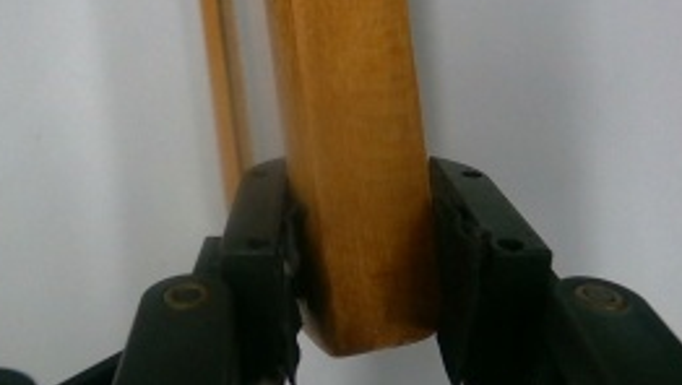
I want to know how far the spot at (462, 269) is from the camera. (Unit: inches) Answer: 3.3 in
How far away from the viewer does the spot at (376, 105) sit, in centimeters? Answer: 9.0 cm
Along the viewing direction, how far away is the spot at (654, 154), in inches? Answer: 9.2 in
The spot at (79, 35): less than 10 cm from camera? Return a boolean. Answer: false
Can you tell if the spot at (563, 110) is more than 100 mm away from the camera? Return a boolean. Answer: true
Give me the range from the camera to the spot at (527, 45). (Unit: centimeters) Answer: 22.1 cm
